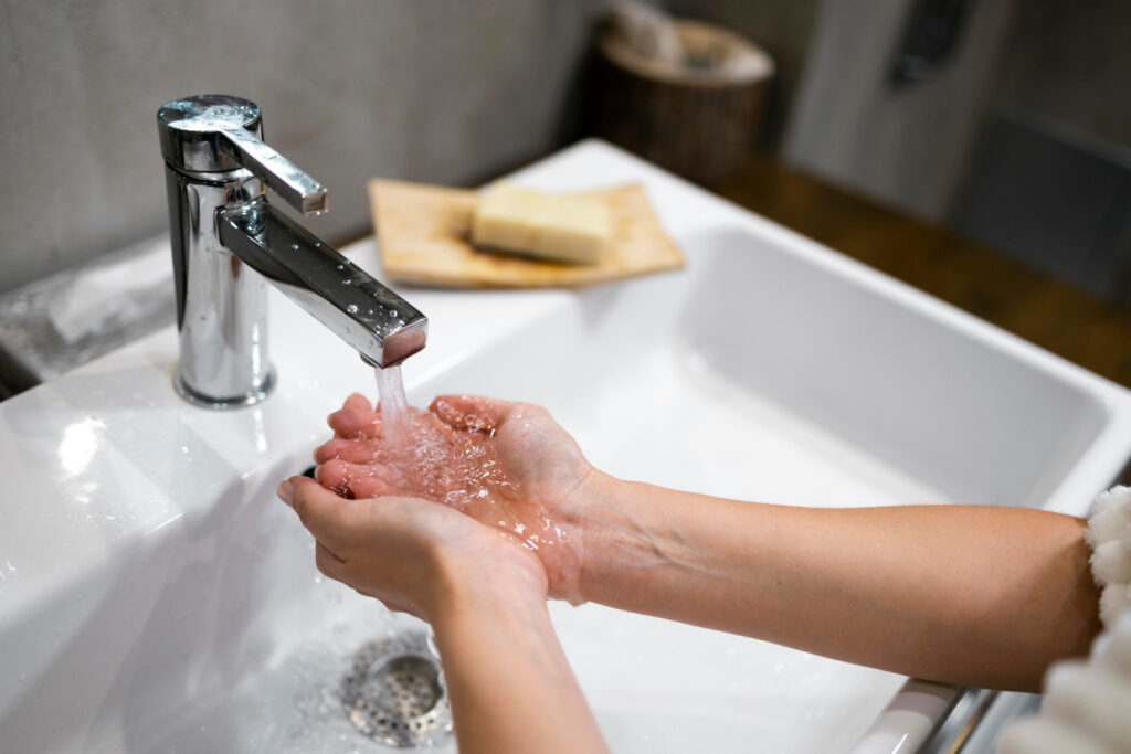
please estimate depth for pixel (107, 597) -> 65.4cm.
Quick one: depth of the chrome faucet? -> 64.7cm.
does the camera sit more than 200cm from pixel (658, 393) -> Nope.
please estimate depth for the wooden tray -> 84.5cm.
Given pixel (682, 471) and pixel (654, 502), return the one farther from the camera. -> Pixel (682, 471).
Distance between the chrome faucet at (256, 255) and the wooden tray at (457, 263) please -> 21.3cm.
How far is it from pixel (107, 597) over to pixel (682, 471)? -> 36.5cm.
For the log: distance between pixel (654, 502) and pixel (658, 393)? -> 22.9cm.
